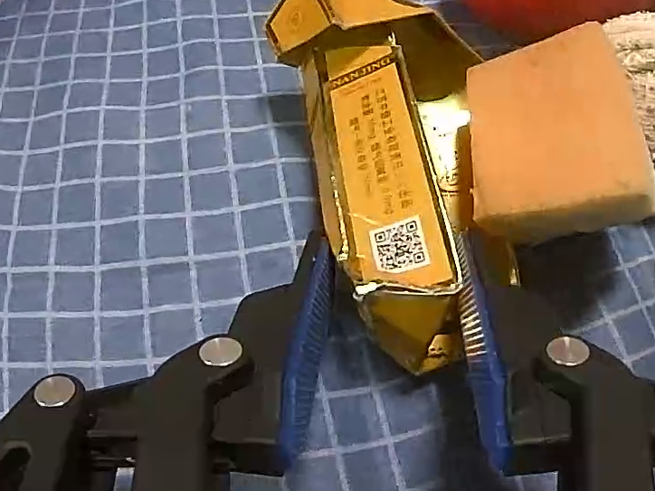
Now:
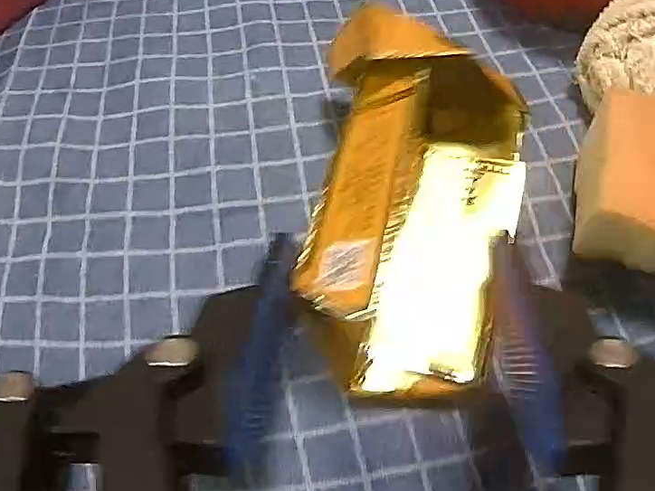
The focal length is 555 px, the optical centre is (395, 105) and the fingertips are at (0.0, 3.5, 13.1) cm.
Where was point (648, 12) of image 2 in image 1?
[642, 43]
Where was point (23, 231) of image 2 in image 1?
out of view
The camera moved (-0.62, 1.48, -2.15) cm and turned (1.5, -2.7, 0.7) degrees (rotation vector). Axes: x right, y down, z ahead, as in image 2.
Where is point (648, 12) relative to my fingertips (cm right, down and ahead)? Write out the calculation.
In image 1: (642, 43)
Lens distortion: too large to triangulate
Depth: about 16.9 cm
Right of the camera: about 8.4 cm
Down from the camera: about -3.1 cm
Offset = (right, down, depth) - fingertips = (8.4, -3.1, 16.9) - (0.0, 3.5, 13.1) = (8.4, -6.6, 3.8) cm
Is that point where the fingertips would close? no
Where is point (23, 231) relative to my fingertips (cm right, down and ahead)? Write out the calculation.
In image 1: out of view, so can't triangulate
Depth: about 12.9 cm
Right of the camera: about -10.6 cm
Down from the camera: about 3.6 cm
Offset = (right, down, depth) - fingertips = (-10.6, 3.6, 12.9) - (0.0, 3.5, 13.1) = (-10.6, 0.1, -0.2) cm
Is that point where the fingertips would close? no
